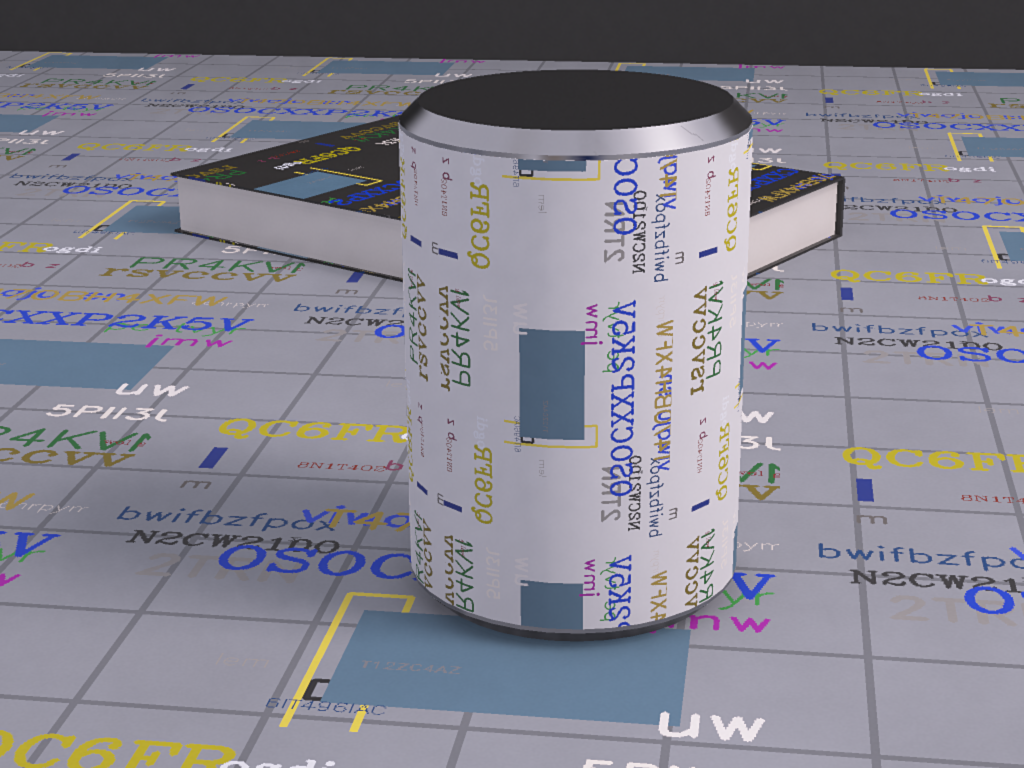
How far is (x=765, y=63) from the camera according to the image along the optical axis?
40.92 inches

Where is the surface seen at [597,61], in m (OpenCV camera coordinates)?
(0.049, -0.185, 1.053)

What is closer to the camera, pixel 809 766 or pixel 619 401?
pixel 809 766

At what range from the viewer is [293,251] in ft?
2.204

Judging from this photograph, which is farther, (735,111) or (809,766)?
(735,111)

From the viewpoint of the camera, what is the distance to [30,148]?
0.848 m

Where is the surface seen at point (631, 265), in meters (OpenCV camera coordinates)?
(0.023, -0.023, 0.359)

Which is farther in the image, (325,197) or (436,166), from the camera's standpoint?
(325,197)

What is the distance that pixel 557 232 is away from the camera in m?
0.355

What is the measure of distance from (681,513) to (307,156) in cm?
37.8

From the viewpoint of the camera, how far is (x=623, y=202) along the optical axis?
35.4 cm

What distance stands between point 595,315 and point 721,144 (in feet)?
0.138

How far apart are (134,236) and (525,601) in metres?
0.364

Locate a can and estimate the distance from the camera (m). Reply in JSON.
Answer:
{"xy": [574, 346], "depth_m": 0.363}

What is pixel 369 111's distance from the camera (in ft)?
3.029

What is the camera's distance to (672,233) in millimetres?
360

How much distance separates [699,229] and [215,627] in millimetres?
135

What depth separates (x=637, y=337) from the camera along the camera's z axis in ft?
1.195
